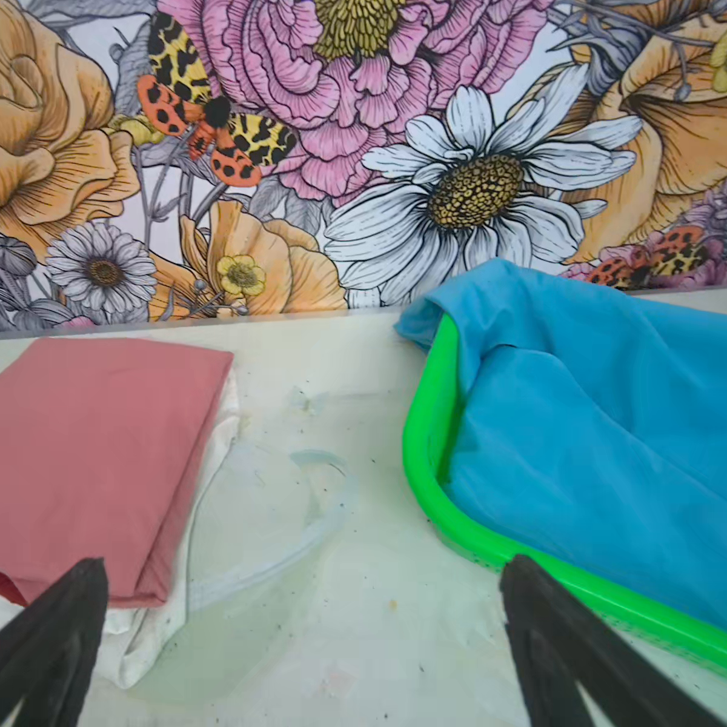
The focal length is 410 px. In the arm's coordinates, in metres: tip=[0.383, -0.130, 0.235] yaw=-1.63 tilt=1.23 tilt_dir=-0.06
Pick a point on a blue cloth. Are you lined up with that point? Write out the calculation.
Blue cloth: at (678, 445)
Going straight down, the gripper lands at: (316, 698)
Error right in the picture ≈ 0.318 m
Error up in the picture ≈ 0.157 m
Picture right, in the arm's axes = (cos(yaw), sin(yaw)) = (cos(-1.63), sin(-1.63)) = (-0.059, -0.998)
Picture up, in the arm's axes = (-sin(yaw), cos(yaw)) = (0.998, -0.059)
Move = error right · picture right + error up · picture up = 0.318 · (-0.059, -0.998) + 0.157 · (0.998, -0.059) = (0.138, -0.327) m
New position = tip + move = (0.383, -0.130) + (0.138, -0.327) = (0.521, -0.457) m
Distance to move = √(0.138² + (-0.327)²) = 0.355 m
Lined up (within 0.02 m)? 0.355 ≥ 0.02, so no
